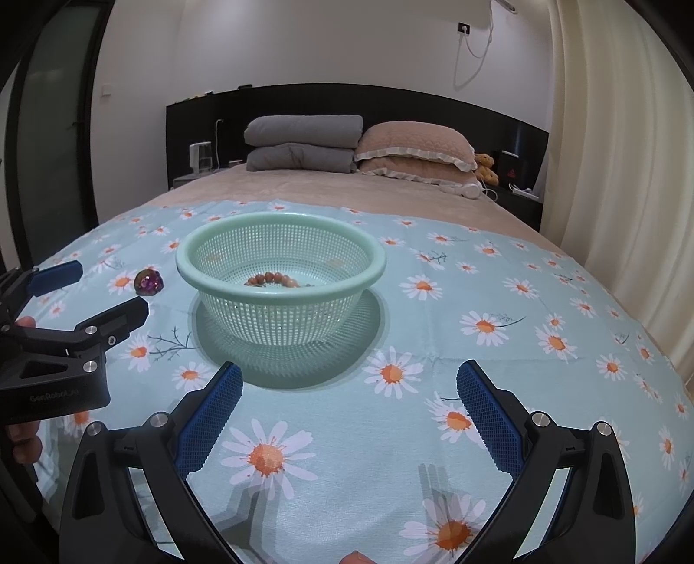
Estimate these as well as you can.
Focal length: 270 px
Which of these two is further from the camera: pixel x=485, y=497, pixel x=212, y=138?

pixel x=212, y=138

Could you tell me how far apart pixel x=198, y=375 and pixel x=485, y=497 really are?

about 242 mm

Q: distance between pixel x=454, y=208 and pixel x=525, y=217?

about 965 mm

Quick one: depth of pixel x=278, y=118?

about 1203 mm

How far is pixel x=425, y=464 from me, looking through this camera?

about 150 mm

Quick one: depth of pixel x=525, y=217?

about 1357 mm

